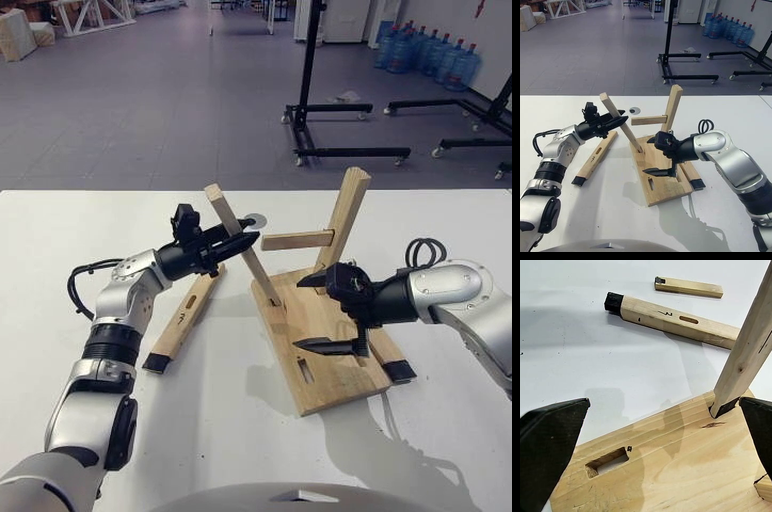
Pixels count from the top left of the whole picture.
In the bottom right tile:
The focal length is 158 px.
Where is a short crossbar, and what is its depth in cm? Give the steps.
Location: (689, 287)
Edge pixels: (654, 283), (722, 292)
Apparent size = √((722 − 654)² + (292 − 283)²) = 69 px
True size ≈ 13.5 cm
Depth = focal length × true size ÷ apparent size = 158 × 13.5 ÷ 69 = 30.9 cm
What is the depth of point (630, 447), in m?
0.157
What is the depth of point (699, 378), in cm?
23.3
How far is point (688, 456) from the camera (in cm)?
16.1
